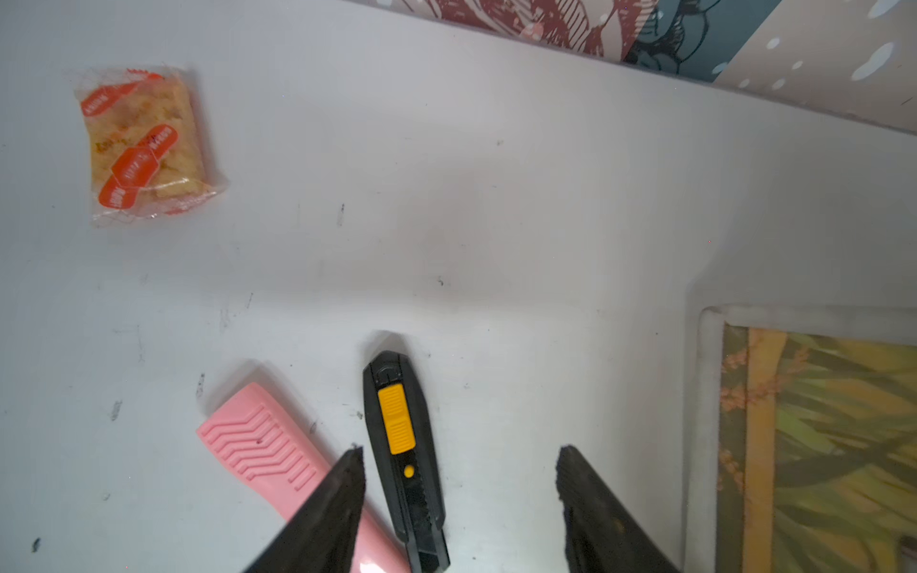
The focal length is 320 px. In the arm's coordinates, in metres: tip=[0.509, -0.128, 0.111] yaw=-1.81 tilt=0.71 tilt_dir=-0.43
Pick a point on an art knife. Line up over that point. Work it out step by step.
Art knife: at (405, 456)
Spot straight below the gripper: (431, 415)
Error right in the image ≈ -0.014 m
Error up in the image ≈ -0.019 m
Image right, in the arm's axes = (cos(yaw), sin(yaw)) = (cos(-1.81), sin(-1.81)) = (-0.237, -0.972)
Image up, in the arm's axes = (-sin(yaw), cos(yaw)) = (0.972, -0.237)
Move = error right · image right + error up · image up = -0.014 · (-0.237, -0.972) + (-0.019) · (0.972, -0.237) = (-0.015, 0.018) m
New position = tip + move = (0.509, -0.128) + (-0.015, 0.018) = (0.494, -0.110) m
Length of the move = √((-0.015)² + 0.018²) = 0.023 m
Lined up already (within 0.02 m)? 0.023 ≥ 0.02, so no
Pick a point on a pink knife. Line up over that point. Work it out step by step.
Pink knife: at (263, 447)
Spot straight below the gripper: (431, 415)
Error right in the image ≈ -0.084 m
Error up in the image ≈ -0.011 m
Image right, in the arm's axes = (cos(yaw), sin(yaw)) = (cos(-1.81), sin(-1.81)) = (-0.237, -0.972)
Image up, in the arm's axes = (-sin(yaw), cos(yaw)) = (0.972, -0.237)
Move = error right · image right + error up · image up = -0.084 · (-0.237, -0.972) + (-0.011) · (0.972, -0.237) = (0.009, 0.084) m
New position = tip + move = (0.509, -0.128) + (0.009, 0.084) = (0.518, -0.044) m
Length of the move = √(0.009² + 0.084²) = 0.084 m
Lined up already (within 0.02 m)? 0.084 ≥ 0.02, so no
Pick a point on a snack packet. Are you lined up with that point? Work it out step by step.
Snack packet: at (144, 144)
Spot straight below the gripper: (431, 415)
Error right in the image ≈ -0.158 m
Error up in the image ≈ 0.134 m
Image right, in the arm's axes = (cos(yaw), sin(yaw)) = (cos(-1.81), sin(-1.81)) = (-0.237, -0.972)
Image up, in the arm's axes = (-sin(yaw), cos(yaw)) = (0.972, -0.237)
Move = error right · image right + error up · image up = -0.158 · (-0.237, -0.972) + 0.134 · (0.972, -0.237) = (0.168, 0.122) m
New position = tip + move = (0.509, -0.128) + (0.168, 0.122) = (0.677, -0.006) m
Length of the move = √(0.168² + 0.122²) = 0.208 m
Lined up (within 0.02 m)? 0.208 ≥ 0.02, so no
